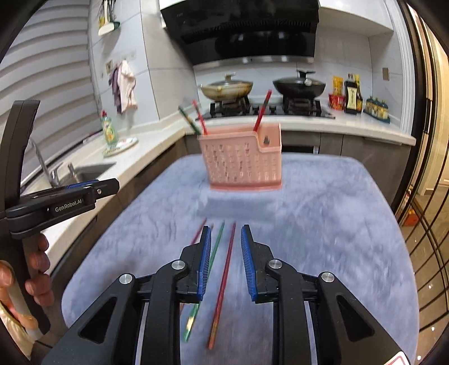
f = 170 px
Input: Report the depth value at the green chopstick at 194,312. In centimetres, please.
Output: Somewhere near 19.9cm.
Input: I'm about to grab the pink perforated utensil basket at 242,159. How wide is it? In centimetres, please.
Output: Probably around 17.8cm.
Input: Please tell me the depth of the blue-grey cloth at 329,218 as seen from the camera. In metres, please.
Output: It's 0.300m away.
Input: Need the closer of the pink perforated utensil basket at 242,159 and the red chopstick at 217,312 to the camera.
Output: The red chopstick, I think.
